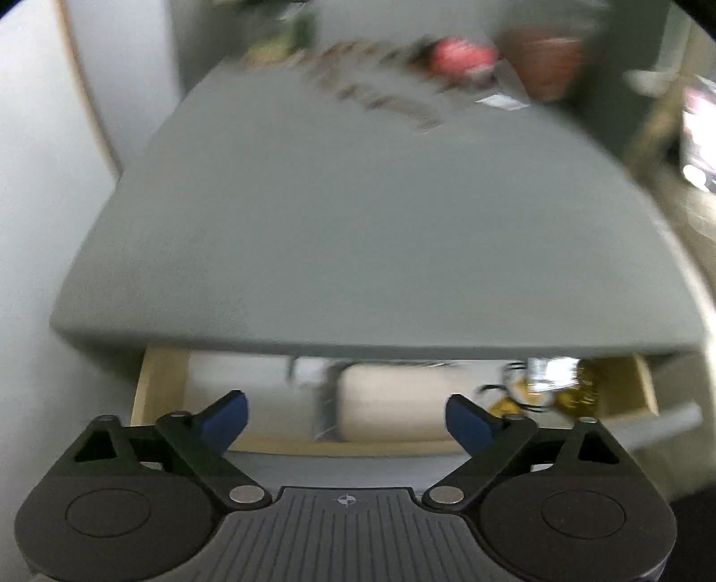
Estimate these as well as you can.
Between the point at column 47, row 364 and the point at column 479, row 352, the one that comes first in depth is the point at column 479, row 352.
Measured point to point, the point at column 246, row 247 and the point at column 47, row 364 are 258 mm apart.
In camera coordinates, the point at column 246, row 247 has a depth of 167 mm.
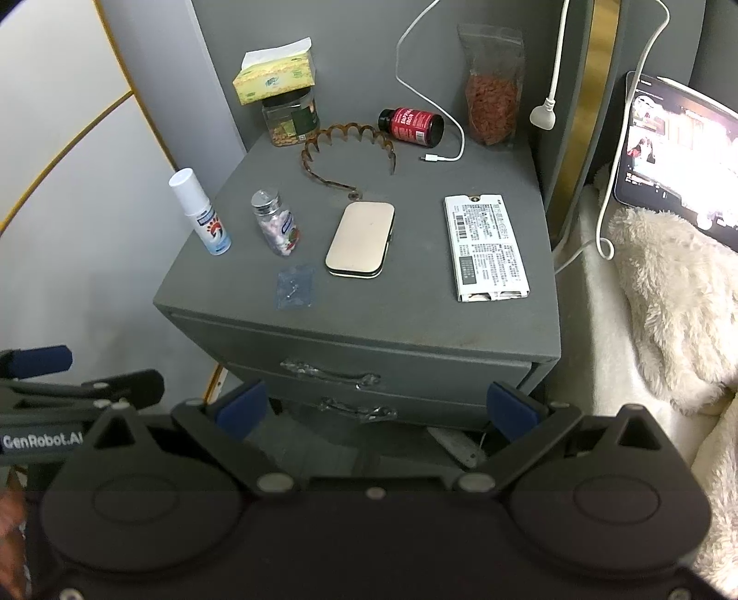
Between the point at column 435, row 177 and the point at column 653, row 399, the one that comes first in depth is the point at column 653, row 399.
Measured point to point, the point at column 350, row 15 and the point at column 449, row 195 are 335 mm apart.
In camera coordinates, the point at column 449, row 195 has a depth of 414 mm.
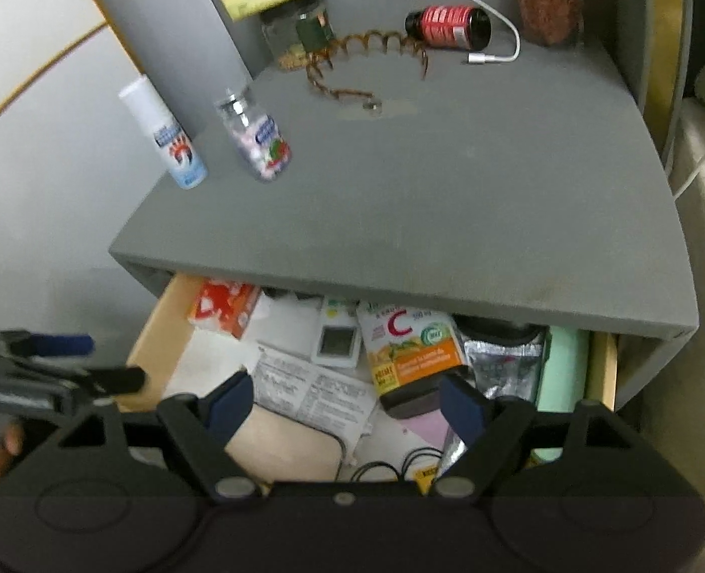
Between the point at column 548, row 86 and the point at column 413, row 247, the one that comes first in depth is the point at column 413, row 247.
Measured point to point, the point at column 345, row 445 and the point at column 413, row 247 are 178 mm apart.
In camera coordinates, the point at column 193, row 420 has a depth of 77 mm.
